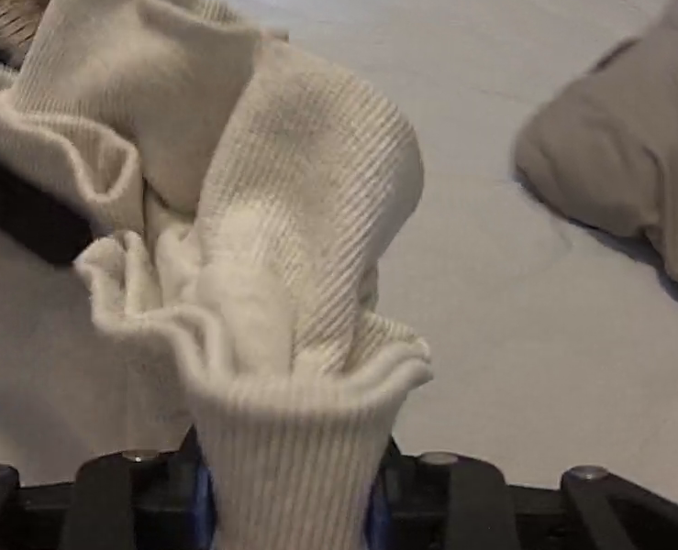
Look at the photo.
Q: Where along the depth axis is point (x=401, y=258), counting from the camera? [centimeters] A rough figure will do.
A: Point (x=401, y=258) sits about 45cm away.
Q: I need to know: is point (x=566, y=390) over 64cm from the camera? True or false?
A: false
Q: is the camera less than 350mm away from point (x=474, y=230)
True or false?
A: false
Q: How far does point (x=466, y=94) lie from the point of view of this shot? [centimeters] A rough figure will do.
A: About 60cm.
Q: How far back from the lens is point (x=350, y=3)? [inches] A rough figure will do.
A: I'd say 29in.
